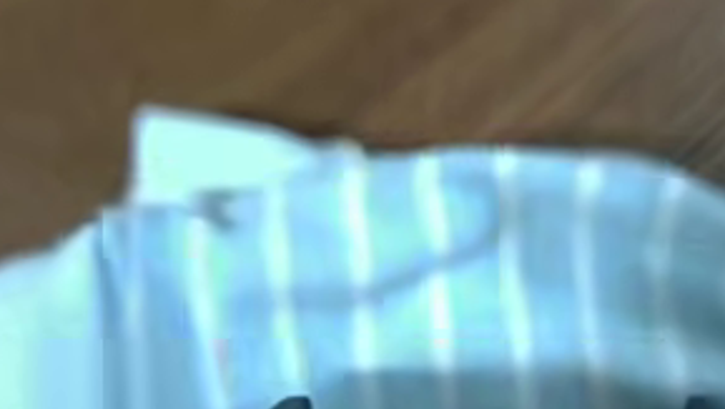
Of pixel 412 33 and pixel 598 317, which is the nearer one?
pixel 598 317

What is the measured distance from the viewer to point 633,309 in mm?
109

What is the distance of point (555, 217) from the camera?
0.380ft

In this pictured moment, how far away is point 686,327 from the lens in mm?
107

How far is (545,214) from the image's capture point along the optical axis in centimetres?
11.6

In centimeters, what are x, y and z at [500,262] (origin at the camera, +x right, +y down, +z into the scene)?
(1.9, 0.8, 11.4)

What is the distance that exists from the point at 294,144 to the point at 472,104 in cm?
2.9

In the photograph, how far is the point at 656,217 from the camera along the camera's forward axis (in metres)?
0.11

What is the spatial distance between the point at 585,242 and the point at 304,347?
4.2 centimetres

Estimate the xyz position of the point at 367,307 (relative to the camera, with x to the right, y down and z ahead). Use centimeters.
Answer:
(0.1, 1.4, 11.5)

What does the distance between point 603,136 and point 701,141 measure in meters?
0.02

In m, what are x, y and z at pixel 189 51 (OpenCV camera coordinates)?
(-0.028, -0.025, 0.138)

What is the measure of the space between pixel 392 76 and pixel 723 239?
0.06m

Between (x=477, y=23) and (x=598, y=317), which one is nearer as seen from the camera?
(x=598, y=317)

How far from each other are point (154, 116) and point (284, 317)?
0.135ft

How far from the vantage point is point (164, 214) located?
0.13 meters

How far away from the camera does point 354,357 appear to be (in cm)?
11.3

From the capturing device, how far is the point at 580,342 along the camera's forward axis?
10.8 centimetres

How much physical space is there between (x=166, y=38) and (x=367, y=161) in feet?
0.13

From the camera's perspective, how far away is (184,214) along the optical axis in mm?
125
